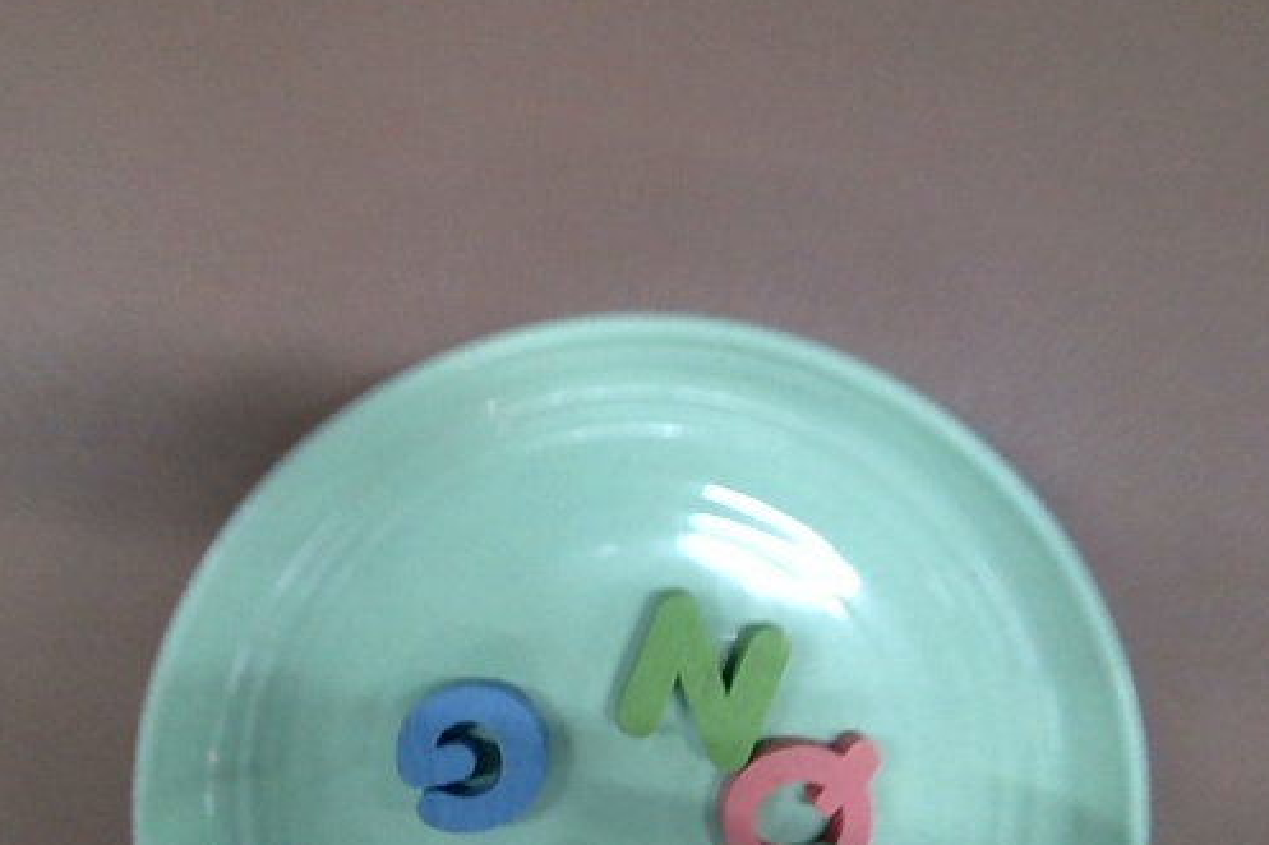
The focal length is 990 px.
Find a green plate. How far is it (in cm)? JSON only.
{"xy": [486, 522], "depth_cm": 20.8}
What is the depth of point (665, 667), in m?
0.211
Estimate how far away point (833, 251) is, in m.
0.213
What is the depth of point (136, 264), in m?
0.211
